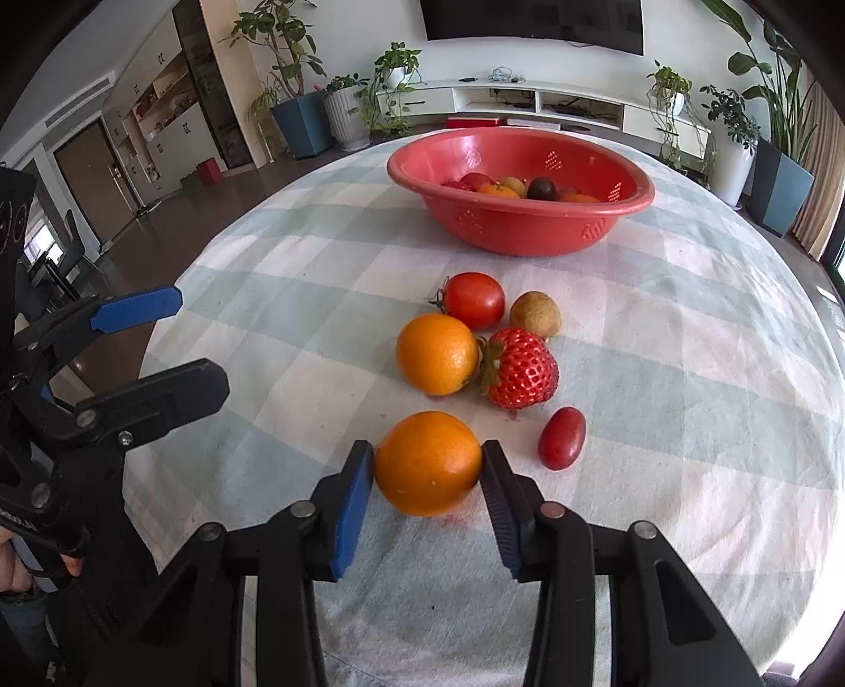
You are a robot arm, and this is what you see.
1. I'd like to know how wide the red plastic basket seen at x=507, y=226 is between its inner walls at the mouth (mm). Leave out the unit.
184
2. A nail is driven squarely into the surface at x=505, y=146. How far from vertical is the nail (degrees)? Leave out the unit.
65
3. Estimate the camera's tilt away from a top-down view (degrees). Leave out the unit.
40
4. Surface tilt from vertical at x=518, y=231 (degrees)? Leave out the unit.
26
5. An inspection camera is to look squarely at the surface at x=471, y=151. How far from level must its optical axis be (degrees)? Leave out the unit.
23
